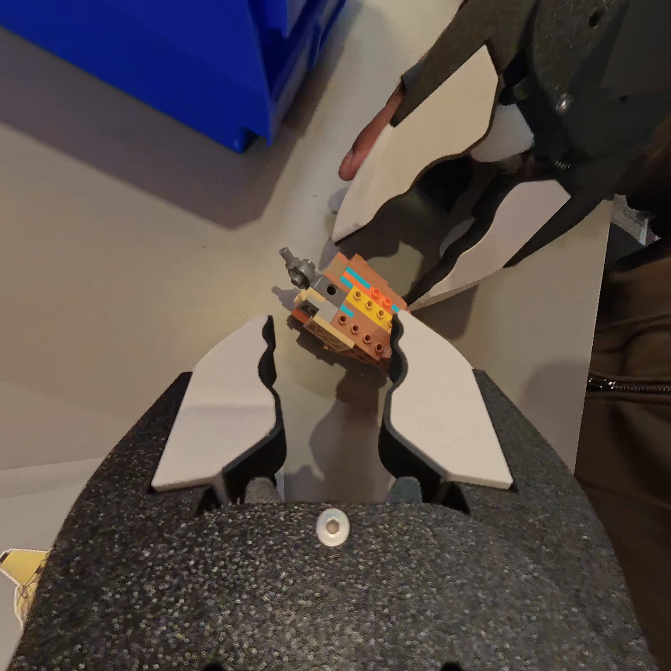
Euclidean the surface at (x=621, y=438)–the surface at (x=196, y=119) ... 14.0 inches
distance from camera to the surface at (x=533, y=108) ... 4.8 inches
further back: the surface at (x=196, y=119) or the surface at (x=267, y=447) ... the surface at (x=196, y=119)
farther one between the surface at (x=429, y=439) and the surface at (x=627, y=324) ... the surface at (x=627, y=324)
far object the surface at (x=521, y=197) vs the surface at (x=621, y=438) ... the surface at (x=621, y=438)
